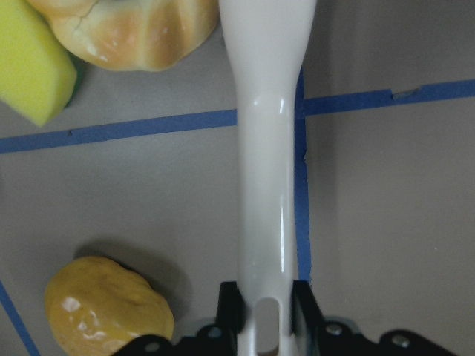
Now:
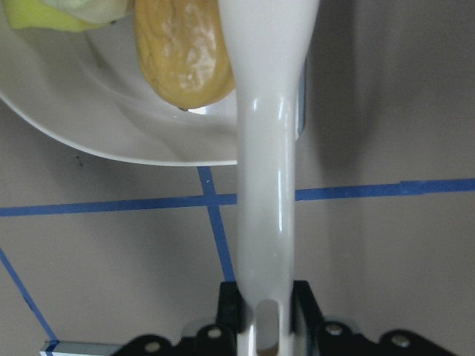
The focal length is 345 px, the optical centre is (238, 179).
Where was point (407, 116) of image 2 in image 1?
hidden
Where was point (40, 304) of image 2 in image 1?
out of view
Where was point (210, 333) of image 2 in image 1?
on the gripper
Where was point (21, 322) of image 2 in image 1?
out of view
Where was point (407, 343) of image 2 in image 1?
on the gripper
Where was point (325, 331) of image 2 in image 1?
on the gripper
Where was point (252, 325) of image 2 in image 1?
moved
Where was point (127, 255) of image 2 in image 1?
out of view
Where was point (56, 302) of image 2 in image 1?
out of view
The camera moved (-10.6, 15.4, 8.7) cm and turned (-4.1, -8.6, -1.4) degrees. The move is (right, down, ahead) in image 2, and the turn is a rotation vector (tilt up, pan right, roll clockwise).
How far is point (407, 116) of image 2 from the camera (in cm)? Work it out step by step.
In image 1: hidden, so can't triangulate
Depth ≈ 21.3 cm
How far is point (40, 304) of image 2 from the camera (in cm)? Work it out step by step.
In image 1: out of view, so can't triangulate
Depth ≈ 37.6 cm
